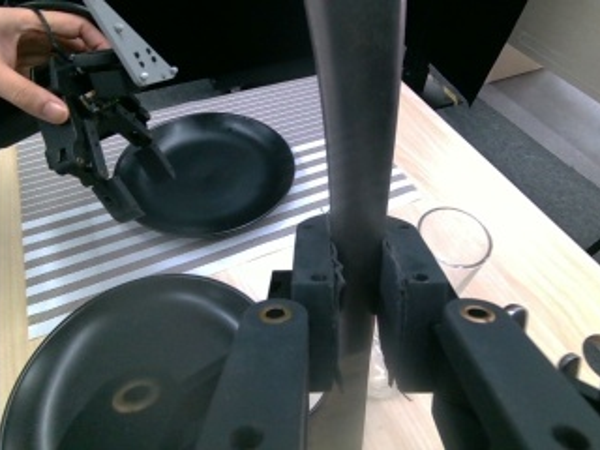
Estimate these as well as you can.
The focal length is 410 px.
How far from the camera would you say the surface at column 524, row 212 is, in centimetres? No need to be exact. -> Around 50 cm
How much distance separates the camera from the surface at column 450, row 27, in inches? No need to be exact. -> Around 55 in
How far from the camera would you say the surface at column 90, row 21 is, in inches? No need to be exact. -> Around 13 in
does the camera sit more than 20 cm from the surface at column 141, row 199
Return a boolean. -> True
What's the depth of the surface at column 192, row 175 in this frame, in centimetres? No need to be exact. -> Around 51 cm
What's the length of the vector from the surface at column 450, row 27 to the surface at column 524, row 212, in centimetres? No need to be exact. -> Around 115 cm
